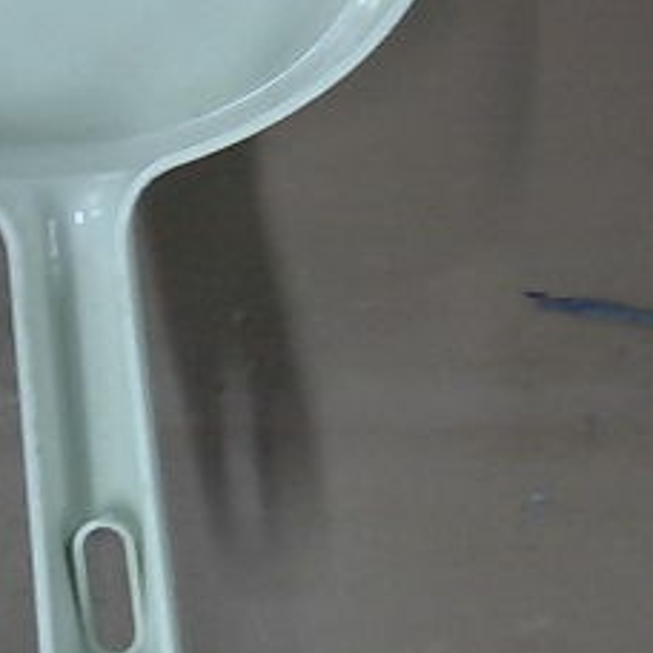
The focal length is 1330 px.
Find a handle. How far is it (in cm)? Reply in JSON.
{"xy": [87, 408], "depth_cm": 31.0}
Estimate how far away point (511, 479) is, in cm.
38.6
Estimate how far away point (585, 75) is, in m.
0.373
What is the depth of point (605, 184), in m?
0.376
